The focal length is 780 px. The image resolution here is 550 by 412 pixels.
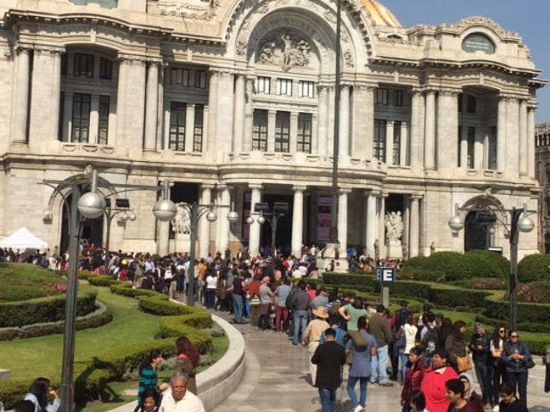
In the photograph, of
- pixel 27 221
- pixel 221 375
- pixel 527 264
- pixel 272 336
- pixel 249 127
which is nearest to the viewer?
pixel 221 375

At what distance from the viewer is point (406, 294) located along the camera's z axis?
33587 millimetres

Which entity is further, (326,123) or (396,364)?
(326,123)

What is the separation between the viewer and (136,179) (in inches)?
2007

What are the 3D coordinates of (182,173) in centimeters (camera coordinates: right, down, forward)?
(-617, -219, 5241)

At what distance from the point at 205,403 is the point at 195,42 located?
4128 centimetres

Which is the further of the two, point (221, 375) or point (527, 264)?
point (527, 264)

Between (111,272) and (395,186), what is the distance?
85.4 feet

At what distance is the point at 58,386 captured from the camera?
13289mm

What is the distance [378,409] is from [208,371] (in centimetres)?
363

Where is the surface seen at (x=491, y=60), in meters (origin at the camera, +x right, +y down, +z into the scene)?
(16.69, -11.20, 59.06)

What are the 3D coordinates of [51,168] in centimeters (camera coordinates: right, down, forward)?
(-1355, -231, 4815)

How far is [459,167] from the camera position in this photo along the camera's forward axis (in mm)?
60464

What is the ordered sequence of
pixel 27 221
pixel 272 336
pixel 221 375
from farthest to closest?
pixel 27 221 > pixel 272 336 > pixel 221 375

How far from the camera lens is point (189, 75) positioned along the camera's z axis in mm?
55273

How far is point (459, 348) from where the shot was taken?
14.9m

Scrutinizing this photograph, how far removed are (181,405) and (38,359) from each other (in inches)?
350

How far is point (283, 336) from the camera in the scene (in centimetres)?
2607

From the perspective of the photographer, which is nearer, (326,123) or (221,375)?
(221,375)

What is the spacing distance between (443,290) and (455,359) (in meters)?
19.4

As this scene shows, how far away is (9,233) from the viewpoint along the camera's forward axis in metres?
47.8

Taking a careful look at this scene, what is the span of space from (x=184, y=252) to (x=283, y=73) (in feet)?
51.9

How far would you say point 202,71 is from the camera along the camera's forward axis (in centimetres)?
5541
